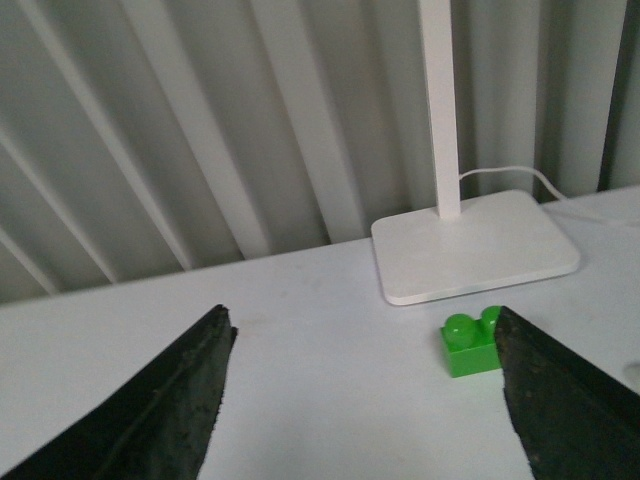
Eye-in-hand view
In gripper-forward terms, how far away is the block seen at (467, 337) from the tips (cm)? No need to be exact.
I'd say 18 cm.
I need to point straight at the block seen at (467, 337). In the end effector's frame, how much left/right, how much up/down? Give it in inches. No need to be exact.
It's 5 in right and 7 in down in the gripper's frame.
